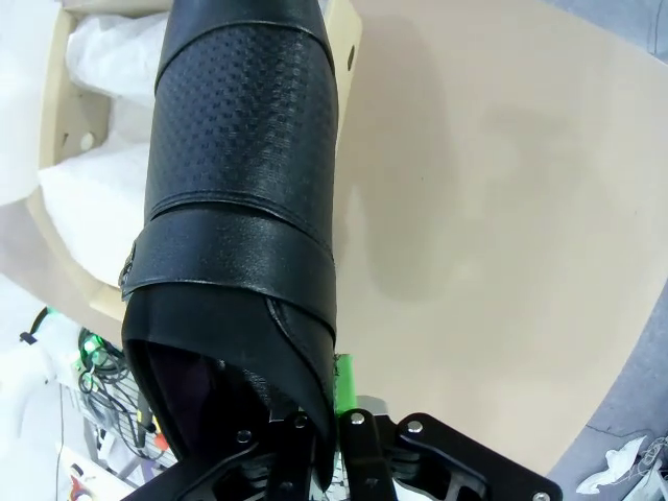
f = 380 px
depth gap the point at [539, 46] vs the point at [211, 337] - 21 centimeters
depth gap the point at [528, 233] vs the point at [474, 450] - 27 centimeters
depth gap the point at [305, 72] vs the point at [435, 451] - 2 centimeters
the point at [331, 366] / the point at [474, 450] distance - 5 centimeters
